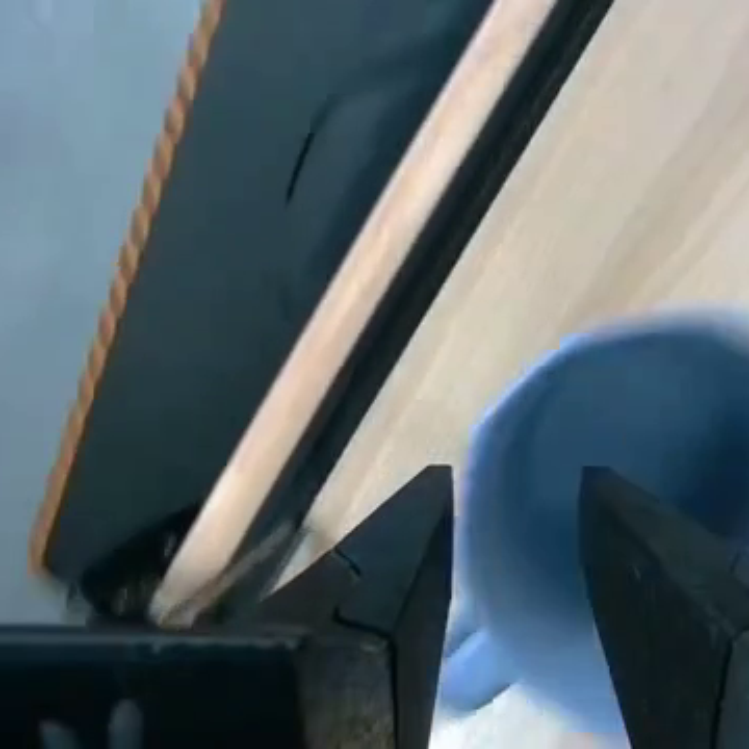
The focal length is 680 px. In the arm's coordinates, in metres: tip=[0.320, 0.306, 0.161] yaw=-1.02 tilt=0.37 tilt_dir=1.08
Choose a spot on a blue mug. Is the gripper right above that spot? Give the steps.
Blue mug: at (693, 402)
Where the gripper would land: (565, 428)
Error right in the image ≈ 0.042 m
Error up in the image ≈ 0.008 m
Image right, in the arm's axes = (cos(yaw), sin(yaw)) = (cos(-1.02), sin(-1.02)) = (0.523, -0.852)
Image up, in the arm's axes = (-sin(yaw), cos(yaw)) = (0.852, 0.523)
Move = error right · image right + error up · image up = 0.042 · (0.523, -0.852) + 0.008 · (0.852, 0.523) = (0.029, -0.032) m
Goal = tip + move = (0.320, 0.306) + (0.029, -0.032) = (0.349, 0.274) m
Length of the move = √(0.029² + (-0.032)²) = 0.043 m
Lined up (within 0.02 m)? 0.043 ≥ 0.02, so no
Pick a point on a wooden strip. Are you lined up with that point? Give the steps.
Wooden strip: at (421, 169)
Where the gripper would land: (565, 428)
Error right in the image ≈ -0.057 m
Error up in the image ≈ 0.097 m
Image right, in the arm's axes = (cos(yaw), sin(yaw)) = (cos(-1.02), sin(-1.02)) = (0.523, -0.852)
Image up, in the arm's axes = (-sin(yaw), cos(yaw)) = (0.852, 0.523)
Move = error right · image right + error up · image up = -0.057 · (0.523, -0.852) + 0.097 · (0.852, 0.523) = (0.053, 0.099) m
Goal = tip + move = (0.320, 0.306) + (0.053, 0.099) = (0.373, 0.405) m
Length of the move = √(0.053² + 0.099²) = 0.112 m
Lined up (within 0.02 m)? 0.112 ≥ 0.02, so no
